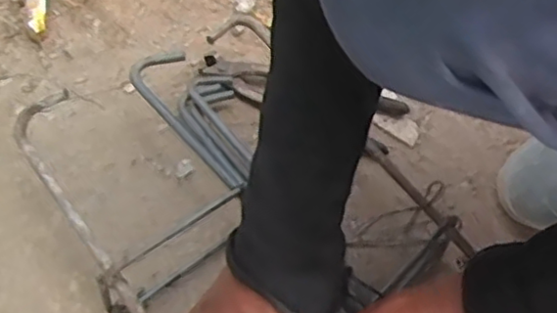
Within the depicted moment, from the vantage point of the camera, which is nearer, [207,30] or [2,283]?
[2,283]

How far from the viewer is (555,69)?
21.0cm

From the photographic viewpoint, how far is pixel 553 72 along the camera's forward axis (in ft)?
0.691

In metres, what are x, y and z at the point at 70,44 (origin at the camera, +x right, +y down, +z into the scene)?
(-0.220, -0.121, 0.713)

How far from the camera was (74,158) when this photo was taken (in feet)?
2.050

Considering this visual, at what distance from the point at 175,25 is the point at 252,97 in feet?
0.471

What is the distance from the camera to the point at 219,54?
69.9 centimetres

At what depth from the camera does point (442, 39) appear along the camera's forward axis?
205 millimetres

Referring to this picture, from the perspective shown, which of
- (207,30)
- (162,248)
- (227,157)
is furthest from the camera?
(207,30)

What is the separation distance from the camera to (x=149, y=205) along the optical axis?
568mm

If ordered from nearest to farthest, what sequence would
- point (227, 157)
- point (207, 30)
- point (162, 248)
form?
point (162, 248) → point (227, 157) → point (207, 30)

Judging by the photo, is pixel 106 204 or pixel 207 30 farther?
pixel 207 30

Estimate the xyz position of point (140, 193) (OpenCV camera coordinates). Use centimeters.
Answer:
(-11.7, 3.0, 58.0)

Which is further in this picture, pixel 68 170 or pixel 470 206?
pixel 68 170

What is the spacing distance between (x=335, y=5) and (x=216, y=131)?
1.250ft

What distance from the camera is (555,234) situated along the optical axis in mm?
321

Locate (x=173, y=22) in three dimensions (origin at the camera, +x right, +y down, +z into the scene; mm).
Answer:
(-116, -152, 730)

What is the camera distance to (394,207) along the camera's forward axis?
0.566 meters

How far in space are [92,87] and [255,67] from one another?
0.533 feet

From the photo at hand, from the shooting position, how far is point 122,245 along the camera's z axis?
550mm

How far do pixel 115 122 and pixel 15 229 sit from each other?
5.15 inches

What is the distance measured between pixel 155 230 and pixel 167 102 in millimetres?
154

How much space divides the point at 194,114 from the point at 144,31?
0.156 metres
